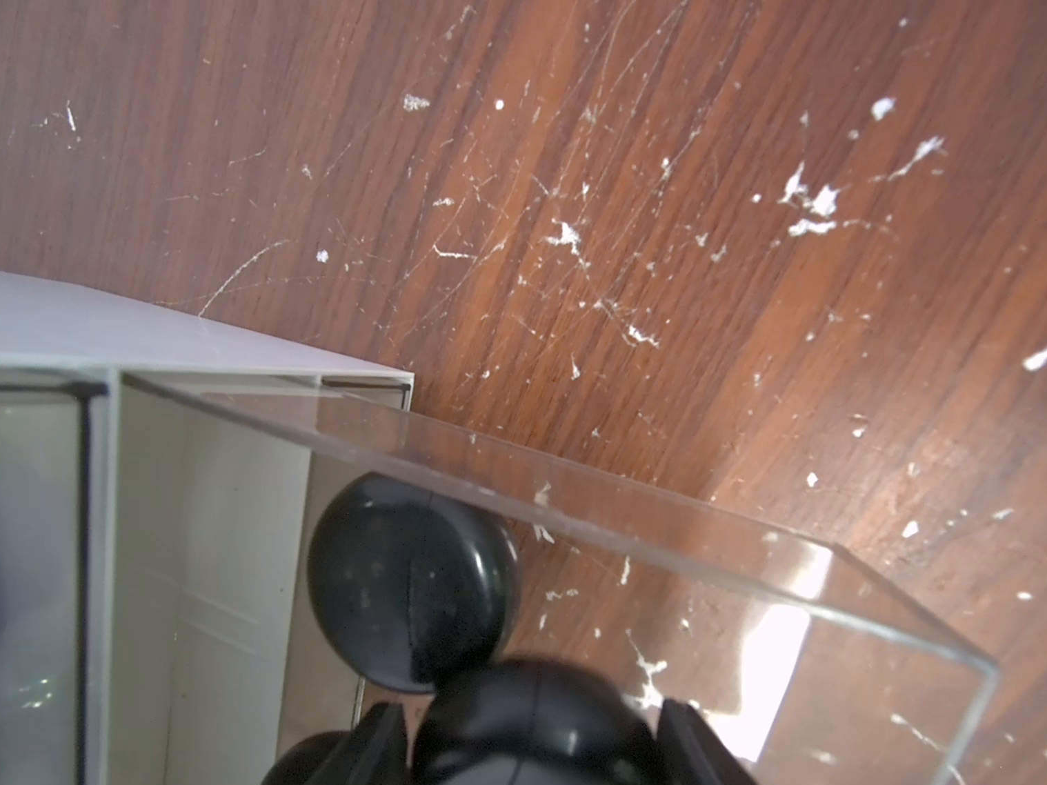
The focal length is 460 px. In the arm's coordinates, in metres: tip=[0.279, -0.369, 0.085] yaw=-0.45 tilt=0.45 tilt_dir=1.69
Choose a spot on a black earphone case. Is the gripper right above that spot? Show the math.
Black earphone case: at (536, 746)
Spot straight below the gripper: (525, 706)
Error right in the image ≈ 0.005 m
Error up in the image ≈ 0.001 m
Image right, in the arm's axes = (cos(yaw), sin(yaw)) = (cos(-0.45), sin(-0.45)) = (0.900, -0.435)
Image up, in the arm's axes = (-sin(yaw), cos(yaw)) = (0.435, 0.900)
Move = error right × image right + error up × image up = 0.005 × (0.900, -0.435) + 0.001 × (0.435, 0.900) = (0.005, -0.001) m
Goal = tip + move = (0.279, -0.369) + (0.005, -0.001) = (0.284, -0.370) m
Distance to move = √(0.005² + (-0.001)²) = 0.005 m
Lined up (within 0.02 m)? 0.005 < 0.02, so yes
